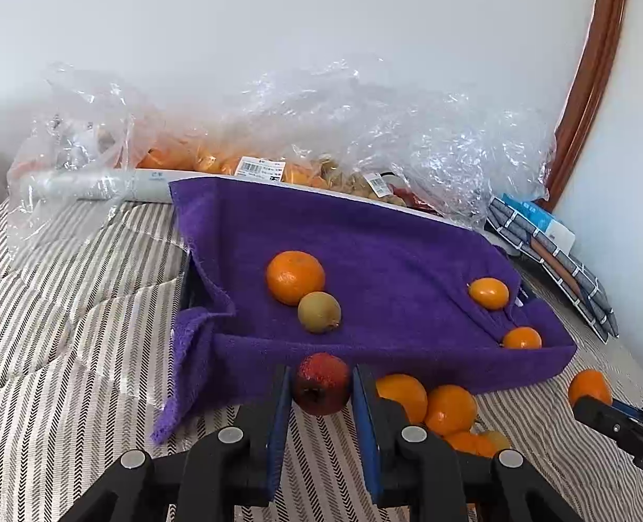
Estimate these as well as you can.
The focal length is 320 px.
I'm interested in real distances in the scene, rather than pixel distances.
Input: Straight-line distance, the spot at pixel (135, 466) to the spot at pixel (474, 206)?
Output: 45.1 centimeters
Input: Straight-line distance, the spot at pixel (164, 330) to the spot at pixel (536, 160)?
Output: 45.3 centimeters
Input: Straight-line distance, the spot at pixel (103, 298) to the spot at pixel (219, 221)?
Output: 10.9 centimeters
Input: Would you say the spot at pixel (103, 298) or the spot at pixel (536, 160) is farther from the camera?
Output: the spot at pixel (536, 160)
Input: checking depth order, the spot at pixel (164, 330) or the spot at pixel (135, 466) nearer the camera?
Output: the spot at pixel (135, 466)
